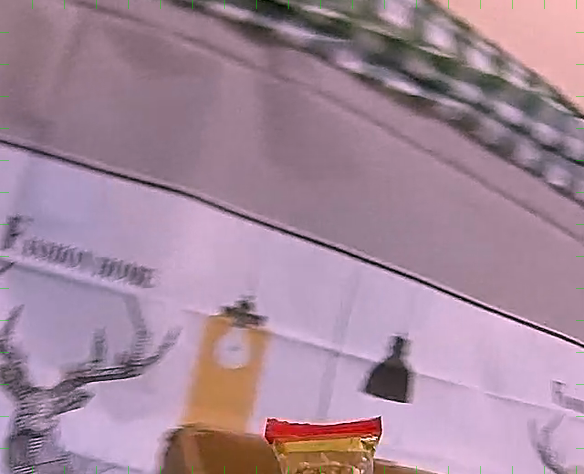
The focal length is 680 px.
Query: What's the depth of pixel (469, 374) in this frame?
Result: ~69.5 centimetres
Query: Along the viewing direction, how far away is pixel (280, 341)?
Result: ~60.3 centimetres
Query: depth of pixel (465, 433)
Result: ~68.0 centimetres
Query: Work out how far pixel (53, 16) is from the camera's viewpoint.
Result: ~51.0 centimetres
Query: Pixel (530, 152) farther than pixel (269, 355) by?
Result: ~13.9 centimetres
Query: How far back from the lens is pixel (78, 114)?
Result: ~52.8 centimetres
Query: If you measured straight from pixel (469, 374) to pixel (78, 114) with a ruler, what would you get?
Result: ~46.8 centimetres
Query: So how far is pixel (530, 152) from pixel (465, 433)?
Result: ~32.5 centimetres
